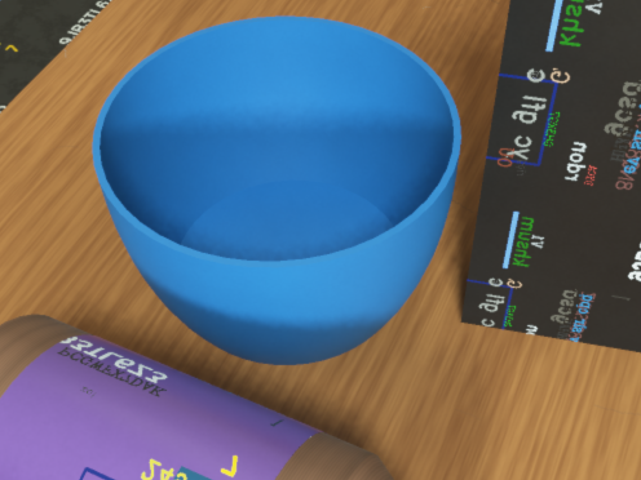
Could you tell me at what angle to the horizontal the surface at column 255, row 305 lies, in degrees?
86

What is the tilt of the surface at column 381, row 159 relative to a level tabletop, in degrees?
74

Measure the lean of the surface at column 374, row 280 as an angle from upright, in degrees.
3

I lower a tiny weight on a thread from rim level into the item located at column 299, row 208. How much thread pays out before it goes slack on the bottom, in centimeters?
5.9

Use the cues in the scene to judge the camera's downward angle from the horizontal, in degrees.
49

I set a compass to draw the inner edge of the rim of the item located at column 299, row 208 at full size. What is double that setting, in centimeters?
9.7

